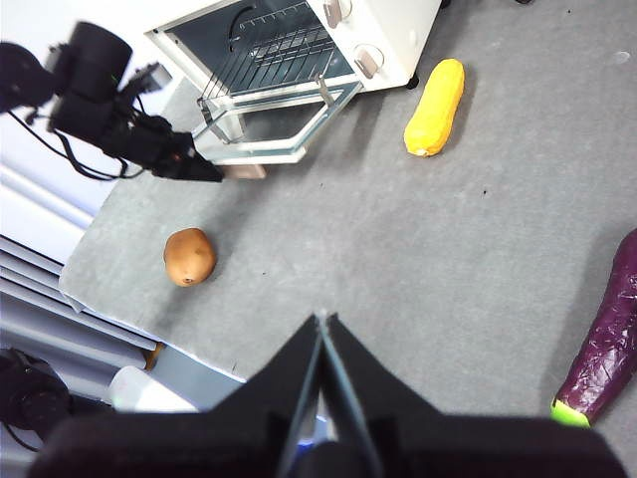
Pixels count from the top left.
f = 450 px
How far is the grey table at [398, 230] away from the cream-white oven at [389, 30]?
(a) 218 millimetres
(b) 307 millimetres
(a)
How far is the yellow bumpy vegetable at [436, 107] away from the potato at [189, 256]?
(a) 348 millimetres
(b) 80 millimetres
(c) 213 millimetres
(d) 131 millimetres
(a)
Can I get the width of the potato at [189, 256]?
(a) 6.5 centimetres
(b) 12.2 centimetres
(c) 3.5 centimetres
(a)
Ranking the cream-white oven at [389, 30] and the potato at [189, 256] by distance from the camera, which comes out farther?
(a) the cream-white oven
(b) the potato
(b)
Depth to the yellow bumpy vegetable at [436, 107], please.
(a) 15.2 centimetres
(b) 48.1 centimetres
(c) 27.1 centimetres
(b)
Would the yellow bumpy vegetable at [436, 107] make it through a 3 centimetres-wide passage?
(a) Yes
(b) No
(b)
